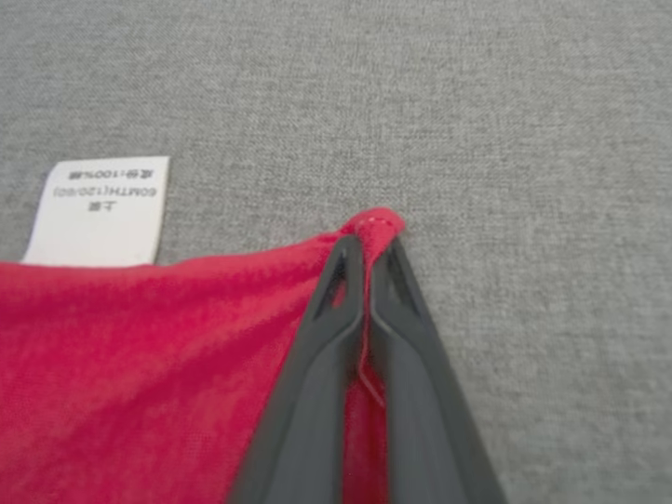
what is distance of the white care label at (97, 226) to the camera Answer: 100 mm
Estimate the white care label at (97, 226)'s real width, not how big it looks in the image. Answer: 29 mm
